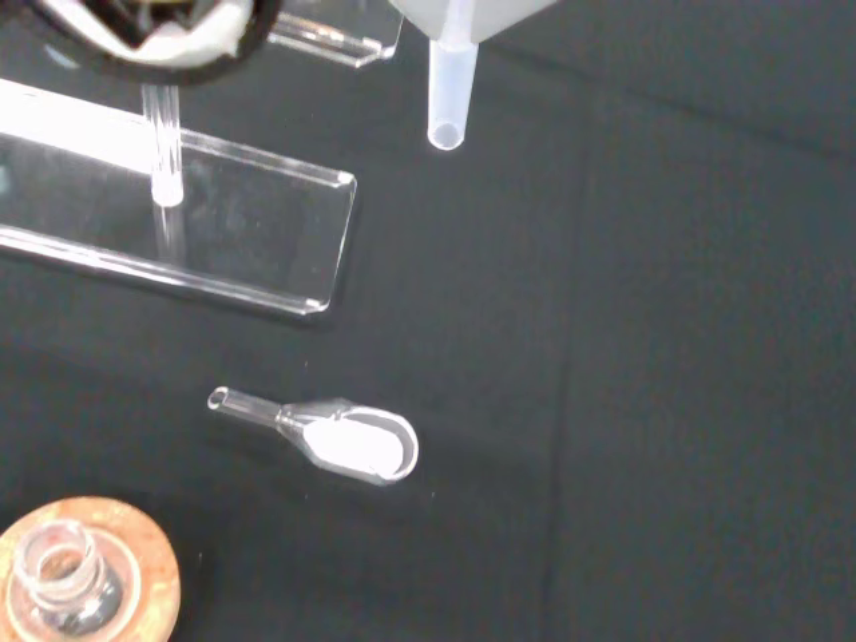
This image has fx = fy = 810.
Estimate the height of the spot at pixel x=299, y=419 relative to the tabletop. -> 1.7 cm
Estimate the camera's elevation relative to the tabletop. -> 40.5 cm
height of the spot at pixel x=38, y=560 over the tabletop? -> 8.3 cm
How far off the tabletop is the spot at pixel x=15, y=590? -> 3.3 cm
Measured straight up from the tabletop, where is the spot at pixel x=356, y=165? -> 0.0 cm
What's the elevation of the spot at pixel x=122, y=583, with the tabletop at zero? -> 3.7 cm
